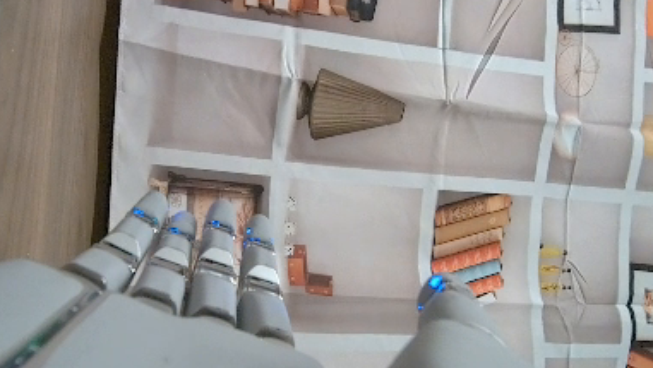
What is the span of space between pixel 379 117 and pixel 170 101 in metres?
0.25

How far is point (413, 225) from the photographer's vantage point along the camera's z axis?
508 millimetres

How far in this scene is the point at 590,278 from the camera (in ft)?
1.88

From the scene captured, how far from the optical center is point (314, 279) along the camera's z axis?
452mm

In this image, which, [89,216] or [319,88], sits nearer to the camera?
[89,216]

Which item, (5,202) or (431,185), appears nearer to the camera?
(5,202)

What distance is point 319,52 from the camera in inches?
18.53

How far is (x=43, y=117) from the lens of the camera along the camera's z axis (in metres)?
0.26

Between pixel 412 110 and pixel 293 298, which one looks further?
pixel 412 110

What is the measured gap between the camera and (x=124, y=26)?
15.64 inches

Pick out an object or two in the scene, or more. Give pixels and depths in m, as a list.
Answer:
- bookshelf-printed backdrop [417, 113]: 0.511 m

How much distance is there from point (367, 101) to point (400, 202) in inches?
4.89

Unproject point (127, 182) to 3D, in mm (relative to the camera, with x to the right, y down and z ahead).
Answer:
(-221, -2, 396)

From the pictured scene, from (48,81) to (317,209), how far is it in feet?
0.99

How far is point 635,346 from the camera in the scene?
0.58 meters

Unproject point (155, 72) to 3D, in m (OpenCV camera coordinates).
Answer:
(-0.189, -0.112, 0.407)

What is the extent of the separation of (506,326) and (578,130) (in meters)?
0.26

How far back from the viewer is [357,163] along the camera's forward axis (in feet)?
1.61
